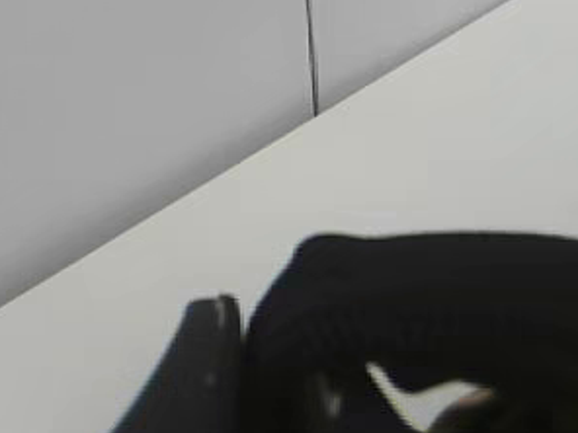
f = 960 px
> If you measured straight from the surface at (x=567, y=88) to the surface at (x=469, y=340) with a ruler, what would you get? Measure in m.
Roughly 0.495 metres
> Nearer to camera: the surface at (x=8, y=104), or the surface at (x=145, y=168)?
The surface at (x=8, y=104)
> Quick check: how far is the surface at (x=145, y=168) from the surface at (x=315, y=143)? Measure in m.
Roughly 0.101 metres
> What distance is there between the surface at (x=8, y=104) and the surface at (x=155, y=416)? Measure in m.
Roughly 0.363 metres
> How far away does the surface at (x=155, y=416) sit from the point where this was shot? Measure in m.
Roughly 0.090 metres
